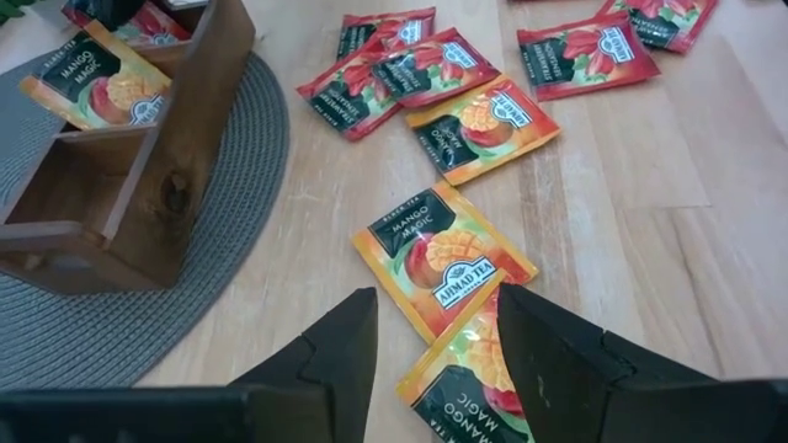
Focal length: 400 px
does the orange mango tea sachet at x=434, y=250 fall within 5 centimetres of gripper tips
no
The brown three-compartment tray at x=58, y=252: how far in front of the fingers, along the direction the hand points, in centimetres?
7.7 centimetres
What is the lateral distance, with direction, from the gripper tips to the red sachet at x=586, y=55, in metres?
0.114 metres right
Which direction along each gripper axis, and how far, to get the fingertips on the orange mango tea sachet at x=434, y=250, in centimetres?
0.8 centimetres right, 2.8 centimetres down, 9.5 centimetres forward
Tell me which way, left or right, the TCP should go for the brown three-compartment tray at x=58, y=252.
left
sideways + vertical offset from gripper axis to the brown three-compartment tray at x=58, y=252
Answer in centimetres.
17.4 centimetres left, 2.2 centimetres down
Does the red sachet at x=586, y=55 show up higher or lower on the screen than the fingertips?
higher
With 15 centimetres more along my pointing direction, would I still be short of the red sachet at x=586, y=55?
yes
